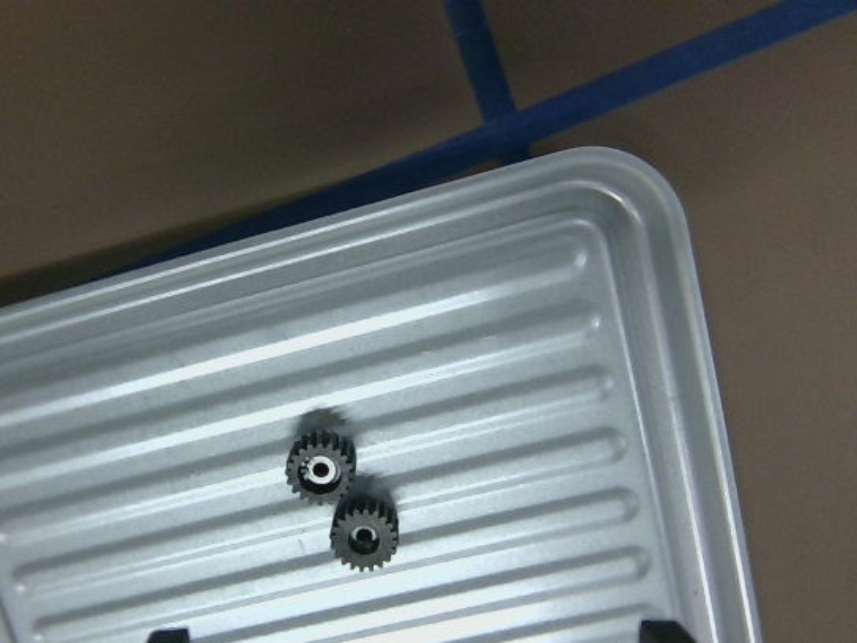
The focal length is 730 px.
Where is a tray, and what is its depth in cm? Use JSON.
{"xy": [74, 449], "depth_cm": 23.4}
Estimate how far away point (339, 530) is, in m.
0.22
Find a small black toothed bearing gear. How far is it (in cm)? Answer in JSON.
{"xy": [323, 456], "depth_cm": 22.0}
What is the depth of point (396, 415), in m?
0.23
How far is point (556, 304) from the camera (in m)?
0.22
